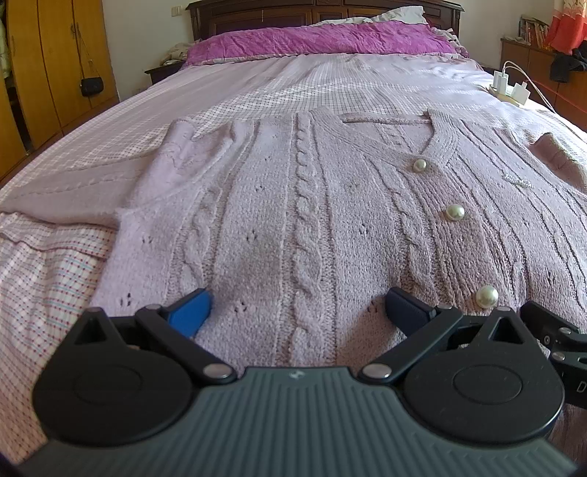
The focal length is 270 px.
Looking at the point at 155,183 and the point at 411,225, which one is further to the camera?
the point at 155,183

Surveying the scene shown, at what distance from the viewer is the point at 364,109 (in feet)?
1.22

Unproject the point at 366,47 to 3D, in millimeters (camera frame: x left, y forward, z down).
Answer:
(-380, 1236, -978)

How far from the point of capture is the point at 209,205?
19.8 cm

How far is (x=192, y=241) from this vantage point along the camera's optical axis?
170mm

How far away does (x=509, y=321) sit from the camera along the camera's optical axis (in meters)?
0.07

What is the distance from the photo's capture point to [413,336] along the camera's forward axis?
74mm

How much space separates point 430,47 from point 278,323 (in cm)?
181.0

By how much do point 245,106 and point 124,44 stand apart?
2.40 m

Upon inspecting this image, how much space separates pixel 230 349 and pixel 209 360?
0.203 feet

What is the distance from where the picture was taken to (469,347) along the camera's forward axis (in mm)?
60

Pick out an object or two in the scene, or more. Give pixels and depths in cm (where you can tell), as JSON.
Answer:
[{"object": "pink checked sheet", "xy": [44, 279]}, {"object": "pale pink cable-knit cardigan", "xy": [301, 206]}, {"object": "magenta pillow", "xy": [323, 40], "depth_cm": 122.5}]

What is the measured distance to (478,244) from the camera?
15.0cm

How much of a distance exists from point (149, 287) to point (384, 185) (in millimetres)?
186

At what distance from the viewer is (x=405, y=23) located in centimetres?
138.1

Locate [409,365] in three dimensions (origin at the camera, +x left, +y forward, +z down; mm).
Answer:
(-30, 61, 37)

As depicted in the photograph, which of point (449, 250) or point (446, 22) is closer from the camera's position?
point (449, 250)

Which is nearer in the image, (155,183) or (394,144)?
(155,183)
